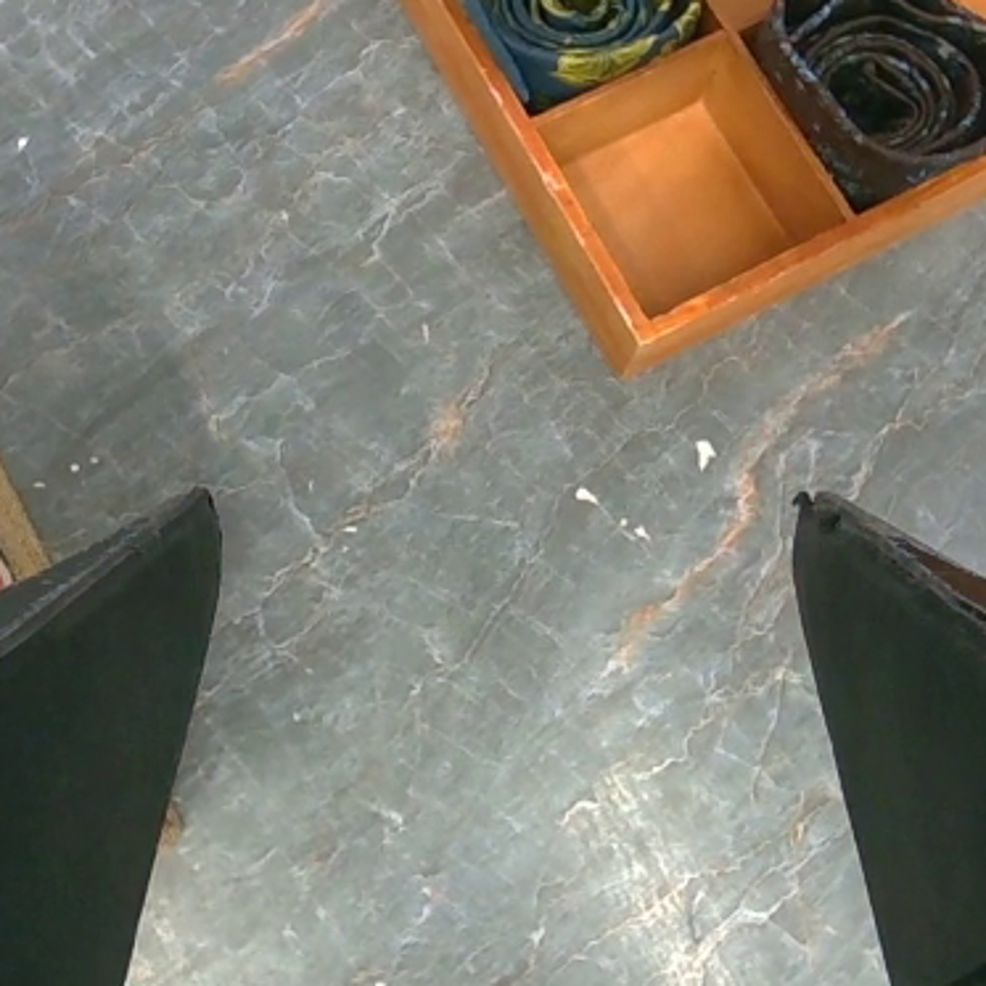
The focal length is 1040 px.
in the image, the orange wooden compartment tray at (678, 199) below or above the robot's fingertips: Above
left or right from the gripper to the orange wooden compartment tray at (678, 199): Right
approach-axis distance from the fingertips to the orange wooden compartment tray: 237mm
